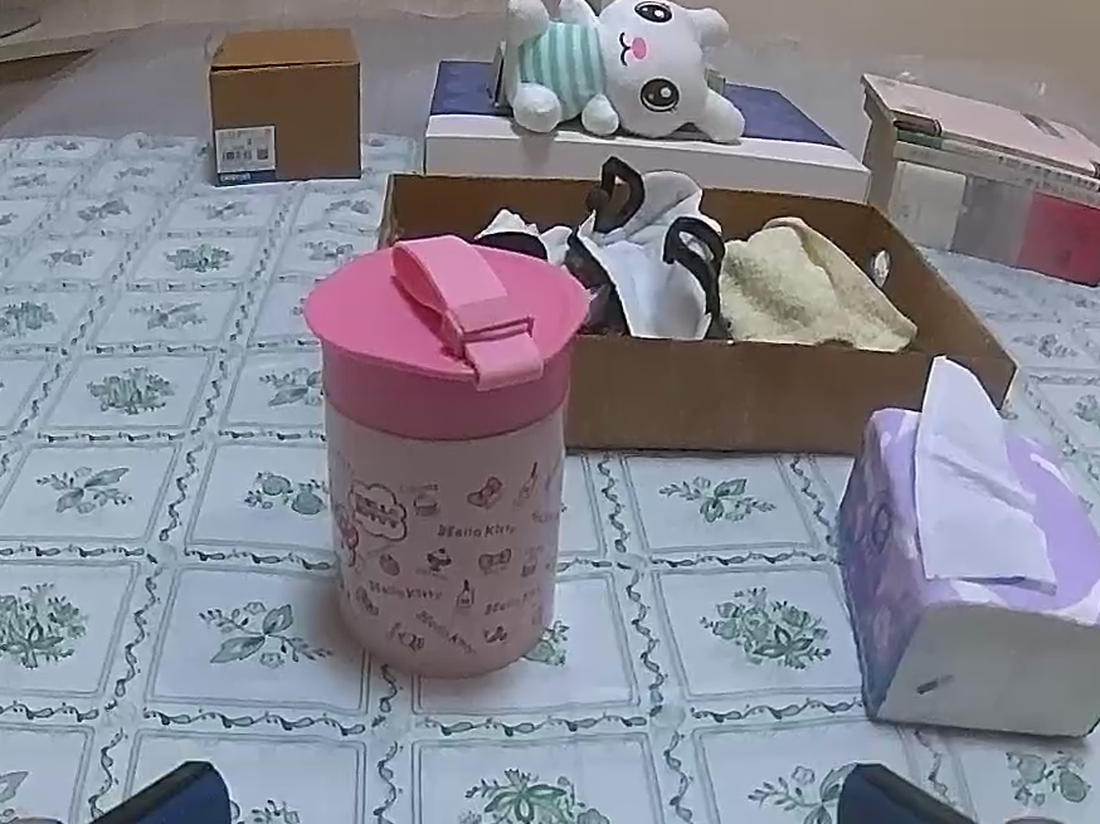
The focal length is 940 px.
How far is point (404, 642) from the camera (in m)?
0.345
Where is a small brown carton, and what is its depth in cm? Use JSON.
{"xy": [285, 88], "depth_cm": 67.0}
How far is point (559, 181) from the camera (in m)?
0.581
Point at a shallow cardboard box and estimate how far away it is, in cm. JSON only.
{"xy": [811, 403], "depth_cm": 45.5}
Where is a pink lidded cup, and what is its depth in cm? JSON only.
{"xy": [448, 466], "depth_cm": 29.4}
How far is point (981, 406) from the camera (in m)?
0.374
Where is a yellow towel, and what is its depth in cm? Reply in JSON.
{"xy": [811, 302], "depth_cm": 47.6}
